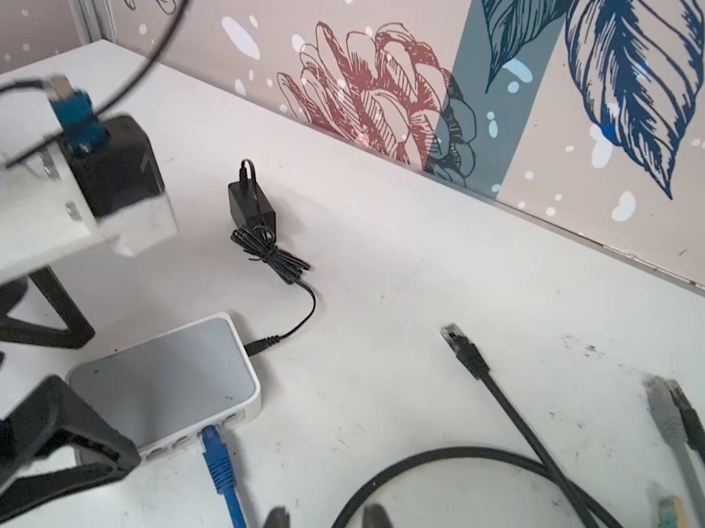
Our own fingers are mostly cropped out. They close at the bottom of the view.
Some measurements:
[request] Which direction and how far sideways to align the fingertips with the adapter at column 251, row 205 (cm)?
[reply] Left: 5.8 cm
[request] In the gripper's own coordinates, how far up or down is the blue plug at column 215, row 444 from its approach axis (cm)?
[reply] Down: 10.1 cm
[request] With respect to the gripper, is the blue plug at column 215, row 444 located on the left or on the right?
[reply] Left
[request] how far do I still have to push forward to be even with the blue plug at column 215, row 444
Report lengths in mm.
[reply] 119 mm
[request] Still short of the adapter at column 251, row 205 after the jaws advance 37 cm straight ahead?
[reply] No
